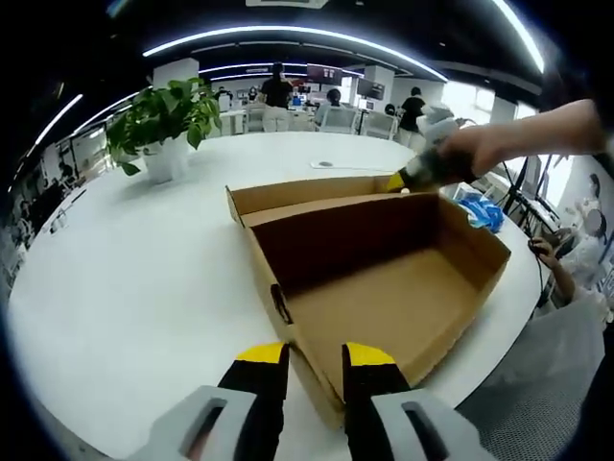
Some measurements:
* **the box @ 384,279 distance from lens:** 22 cm.
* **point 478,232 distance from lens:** 21 cm.
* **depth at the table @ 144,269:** 21 cm.
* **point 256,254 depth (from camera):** 13 cm.
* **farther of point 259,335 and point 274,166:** Point 274,166.
